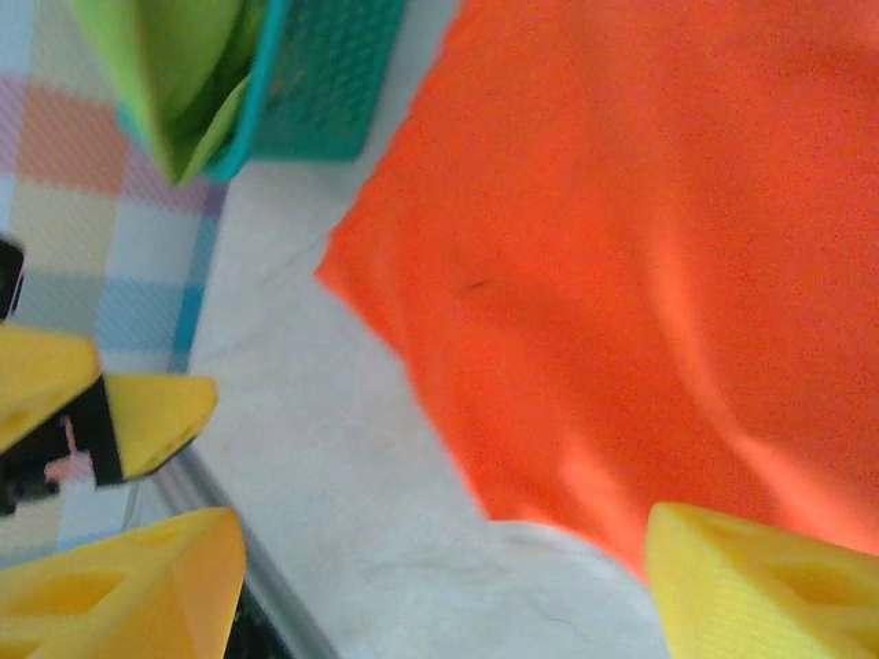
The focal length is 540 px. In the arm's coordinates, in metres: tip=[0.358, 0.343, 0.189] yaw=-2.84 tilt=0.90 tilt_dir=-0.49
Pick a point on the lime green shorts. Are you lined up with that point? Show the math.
Lime green shorts: pixel (165, 69)
Where the gripper would land if lowered vertically: (707, 459)
Offset right in the picture ≈ -0.210 m
Offset up in the picture ≈ 0.197 m
Picture right, in the arm's axes = (cos(yaw), sin(yaw)) = (cos(-2.84), sin(-2.84)) = (-0.955, -0.297)
Picture up, in the arm's axes = (-sin(yaw), cos(yaw)) = (0.297, -0.955)
Move = offset right * picture right + offset up * picture up = -0.210 * (-0.955, -0.297) + 0.197 * (0.297, -0.955) = (0.259, -0.126) m
Goal = tip + move = (0.358, 0.343) + (0.259, -0.126) = (0.617, 0.217) m
Distance to move = sqrt(0.259^2 + (-0.126)^2) = 0.288 m
Lined up (within 0.02 m)? 0.288 >= 0.02, so no
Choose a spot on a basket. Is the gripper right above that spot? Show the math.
Basket: pixel (323, 83)
Where the gripper would land if lowered vertically: (707, 459)
Offset right in the picture ≈ -0.193 m
Offset up in the picture ≈ 0.222 m
Picture right, in the arm's axes = (cos(yaw), sin(yaw)) = (cos(-2.84), sin(-2.84)) = (-0.955, -0.297)
Picture up, in the arm's axes = (-sin(yaw), cos(yaw)) = (0.297, -0.955)
Move = offset right * picture right + offset up * picture up = -0.193 * (-0.955, -0.297) + 0.222 * (0.297, -0.955) = (0.250, -0.155) m
Goal = tip + move = (0.358, 0.343) + (0.250, -0.155) = (0.608, 0.188) m
Distance to move = sqrt(0.250^2 + (-0.155)^2) = 0.294 m
Lined up (within 0.02 m)? 0.294 >= 0.02, so no
